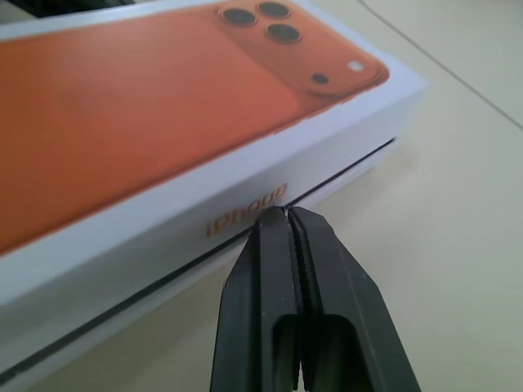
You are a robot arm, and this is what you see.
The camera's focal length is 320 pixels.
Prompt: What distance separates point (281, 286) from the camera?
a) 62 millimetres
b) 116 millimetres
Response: a

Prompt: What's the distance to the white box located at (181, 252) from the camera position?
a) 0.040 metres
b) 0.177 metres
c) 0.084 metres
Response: c

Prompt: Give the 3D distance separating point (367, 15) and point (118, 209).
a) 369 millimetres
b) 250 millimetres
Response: b

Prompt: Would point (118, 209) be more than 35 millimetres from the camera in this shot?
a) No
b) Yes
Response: b

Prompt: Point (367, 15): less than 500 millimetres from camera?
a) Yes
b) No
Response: a

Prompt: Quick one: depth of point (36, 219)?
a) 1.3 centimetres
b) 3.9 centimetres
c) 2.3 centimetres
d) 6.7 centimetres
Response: d

